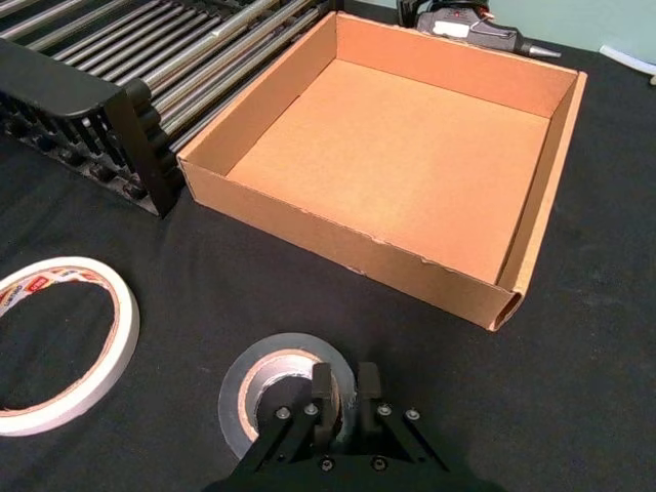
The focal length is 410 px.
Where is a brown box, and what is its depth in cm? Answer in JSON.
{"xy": [338, 252], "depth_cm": 22.8}
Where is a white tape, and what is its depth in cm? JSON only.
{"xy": [73, 337], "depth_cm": 21.3}
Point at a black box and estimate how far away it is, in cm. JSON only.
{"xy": [62, 92], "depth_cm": 19.2}
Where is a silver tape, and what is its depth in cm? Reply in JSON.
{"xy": [265, 384], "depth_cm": 19.0}
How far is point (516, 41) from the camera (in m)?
0.336
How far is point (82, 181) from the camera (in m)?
0.282
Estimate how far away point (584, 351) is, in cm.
20.4
